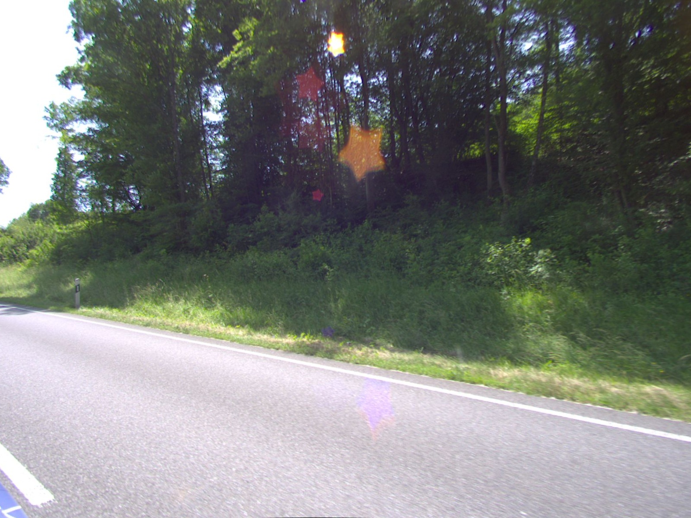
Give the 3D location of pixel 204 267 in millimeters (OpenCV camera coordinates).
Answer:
(-7015, 427, 21007)

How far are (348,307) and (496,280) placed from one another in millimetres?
3864

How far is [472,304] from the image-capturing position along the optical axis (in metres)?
10.1

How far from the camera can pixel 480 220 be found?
63.4 ft

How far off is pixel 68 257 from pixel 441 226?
1085 inches

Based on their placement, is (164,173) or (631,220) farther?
(164,173)

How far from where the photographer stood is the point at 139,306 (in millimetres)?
14910

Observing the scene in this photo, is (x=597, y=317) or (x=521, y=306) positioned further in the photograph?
(x=521, y=306)

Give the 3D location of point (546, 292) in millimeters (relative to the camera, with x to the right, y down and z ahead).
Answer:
(4571, 738, 10131)

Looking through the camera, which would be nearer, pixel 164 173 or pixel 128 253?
pixel 164 173

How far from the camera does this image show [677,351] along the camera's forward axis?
282 inches

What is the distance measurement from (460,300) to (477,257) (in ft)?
4.11

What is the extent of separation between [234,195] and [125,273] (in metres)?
12.1

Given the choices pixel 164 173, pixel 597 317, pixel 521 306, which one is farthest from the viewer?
pixel 164 173

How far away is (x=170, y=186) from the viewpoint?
89.7 feet

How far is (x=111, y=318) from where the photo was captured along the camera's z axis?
11642 millimetres

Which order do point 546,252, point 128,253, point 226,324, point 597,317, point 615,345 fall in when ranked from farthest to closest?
1. point 128,253
2. point 546,252
3. point 226,324
4. point 597,317
5. point 615,345

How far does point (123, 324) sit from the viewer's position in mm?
10691

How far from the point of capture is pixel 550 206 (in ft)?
51.1

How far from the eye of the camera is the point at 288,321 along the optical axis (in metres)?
11.8

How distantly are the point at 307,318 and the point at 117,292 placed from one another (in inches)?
495

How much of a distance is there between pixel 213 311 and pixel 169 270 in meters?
9.69

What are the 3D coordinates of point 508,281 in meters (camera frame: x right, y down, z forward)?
(4.02, 0.53, 10.95)
